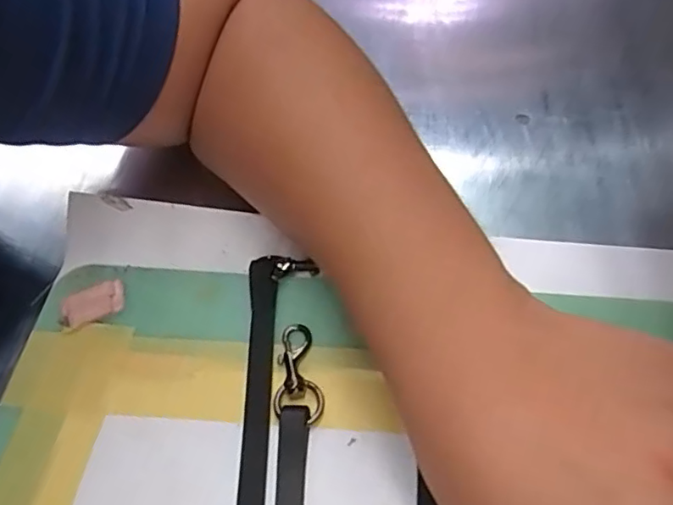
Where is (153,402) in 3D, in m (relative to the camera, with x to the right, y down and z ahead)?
(-0.088, 0.073, 0.278)

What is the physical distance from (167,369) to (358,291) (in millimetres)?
115

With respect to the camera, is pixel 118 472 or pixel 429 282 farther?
pixel 118 472

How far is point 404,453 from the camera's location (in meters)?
0.258

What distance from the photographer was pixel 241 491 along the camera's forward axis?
251 millimetres

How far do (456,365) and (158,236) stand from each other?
20.4 cm

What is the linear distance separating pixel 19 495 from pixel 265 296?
0.459ft

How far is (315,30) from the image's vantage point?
0.979ft

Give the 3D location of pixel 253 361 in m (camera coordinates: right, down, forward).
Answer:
(-0.040, 0.053, 0.279)

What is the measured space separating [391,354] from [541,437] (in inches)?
2.52

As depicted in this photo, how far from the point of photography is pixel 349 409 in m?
0.269

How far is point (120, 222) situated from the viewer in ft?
1.094

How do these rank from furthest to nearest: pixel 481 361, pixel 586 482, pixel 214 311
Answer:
pixel 214 311 > pixel 481 361 > pixel 586 482

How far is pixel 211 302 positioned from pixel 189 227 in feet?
0.172

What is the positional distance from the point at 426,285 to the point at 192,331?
0.135 m

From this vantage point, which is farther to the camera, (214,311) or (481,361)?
(214,311)

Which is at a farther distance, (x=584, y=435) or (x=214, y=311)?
(x=214, y=311)

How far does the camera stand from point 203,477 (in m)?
0.257

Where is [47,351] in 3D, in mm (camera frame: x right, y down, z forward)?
(-147, 50, 294)

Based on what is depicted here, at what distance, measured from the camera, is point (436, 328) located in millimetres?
211

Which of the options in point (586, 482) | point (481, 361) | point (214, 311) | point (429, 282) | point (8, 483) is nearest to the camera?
point (586, 482)

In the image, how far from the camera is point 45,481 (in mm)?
255

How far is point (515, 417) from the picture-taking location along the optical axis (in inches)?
7.38
